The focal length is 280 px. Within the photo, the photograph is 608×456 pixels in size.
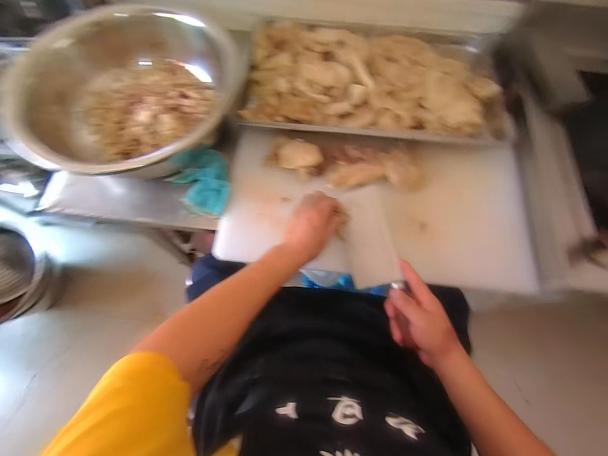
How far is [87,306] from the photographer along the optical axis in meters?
1.336

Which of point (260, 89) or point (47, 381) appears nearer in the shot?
point (260, 89)

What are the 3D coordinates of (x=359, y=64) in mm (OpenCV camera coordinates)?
(121, -357, 605)

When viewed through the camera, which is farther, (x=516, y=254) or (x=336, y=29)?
(x=336, y=29)

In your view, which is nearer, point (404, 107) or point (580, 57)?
point (404, 107)

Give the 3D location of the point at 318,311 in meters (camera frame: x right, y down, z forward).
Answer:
(0.028, 0.167, 0.555)

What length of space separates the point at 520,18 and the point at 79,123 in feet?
3.448

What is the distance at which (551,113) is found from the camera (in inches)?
22.53

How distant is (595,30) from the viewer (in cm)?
75.7

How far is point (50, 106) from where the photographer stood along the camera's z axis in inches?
20.96

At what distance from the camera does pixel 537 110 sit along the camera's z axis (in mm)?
586

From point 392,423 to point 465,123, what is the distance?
0.600 meters

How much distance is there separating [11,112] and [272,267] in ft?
1.792

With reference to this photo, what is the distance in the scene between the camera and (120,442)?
20.8cm

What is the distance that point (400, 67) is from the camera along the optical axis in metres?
0.621

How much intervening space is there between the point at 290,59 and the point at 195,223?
44.2 cm

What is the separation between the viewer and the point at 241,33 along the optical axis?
2.323 ft

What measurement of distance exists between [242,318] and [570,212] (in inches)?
23.56

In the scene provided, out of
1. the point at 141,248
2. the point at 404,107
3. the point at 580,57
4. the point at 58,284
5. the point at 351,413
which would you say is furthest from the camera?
the point at 141,248

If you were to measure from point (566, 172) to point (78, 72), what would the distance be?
987 millimetres

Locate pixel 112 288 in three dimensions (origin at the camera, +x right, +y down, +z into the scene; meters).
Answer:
(-0.979, 0.309, 1.412)

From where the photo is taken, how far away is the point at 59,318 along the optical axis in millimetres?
1259

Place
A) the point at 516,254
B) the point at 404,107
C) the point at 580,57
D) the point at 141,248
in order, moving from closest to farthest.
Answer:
the point at 516,254, the point at 404,107, the point at 580,57, the point at 141,248
